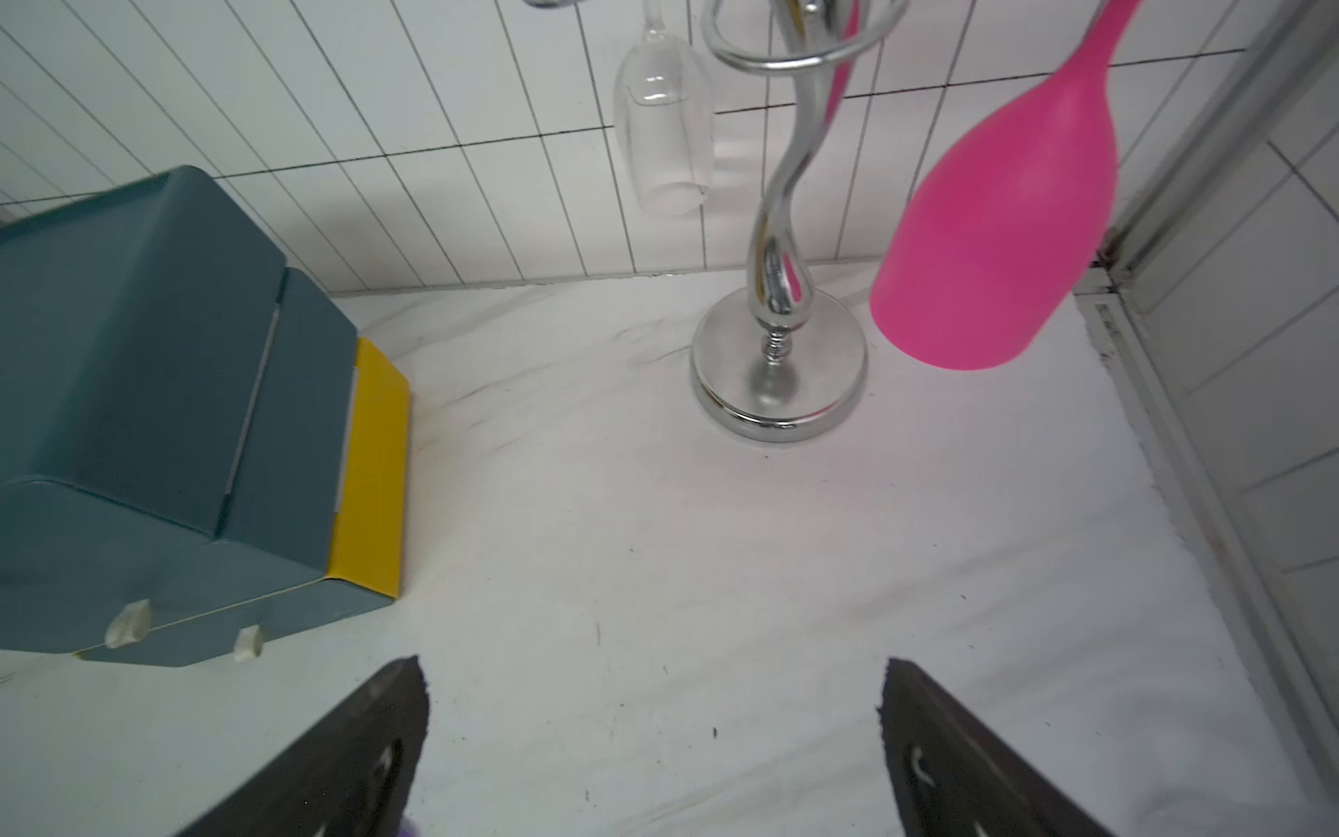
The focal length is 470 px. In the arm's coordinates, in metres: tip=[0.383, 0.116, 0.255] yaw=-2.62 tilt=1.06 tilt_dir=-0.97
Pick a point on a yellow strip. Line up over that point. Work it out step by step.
Yellow strip: pixel (369, 521)
Going straight down, the gripper lands at: (708, 734)
Gap right in the picture: about -0.248 m
Gap up in the picture: about 0.126 m
Picture right, in the arm's axes = (cos(yaw), sin(yaw)) = (cos(-2.62), sin(-2.62)) = (-0.867, -0.498)
Picture up, in the arm's axes = (-sin(yaw), cos(yaw)) = (0.498, -0.867)
Move = gap right * picture right + gap up * picture up = -0.248 * (-0.867, -0.498) + 0.126 * (0.498, -0.867) = (0.278, 0.014) m
Goal = tip + move = (0.383, 0.116) + (0.278, 0.014) = (0.661, 0.130) m
Length of the move = sqrt(0.278^2 + 0.014^2) = 0.278 m
Lined up before moving (within 0.02 m)? 0.278 >= 0.02, so no
